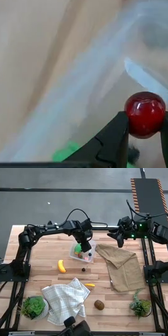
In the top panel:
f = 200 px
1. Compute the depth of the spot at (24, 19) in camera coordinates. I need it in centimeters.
18.7 cm
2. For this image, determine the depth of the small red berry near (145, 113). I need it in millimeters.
90 mm
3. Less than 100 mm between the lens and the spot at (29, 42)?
no
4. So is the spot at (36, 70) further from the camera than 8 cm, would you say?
yes
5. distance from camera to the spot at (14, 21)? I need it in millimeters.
188 mm
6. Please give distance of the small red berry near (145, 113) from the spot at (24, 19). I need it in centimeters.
14.1 cm
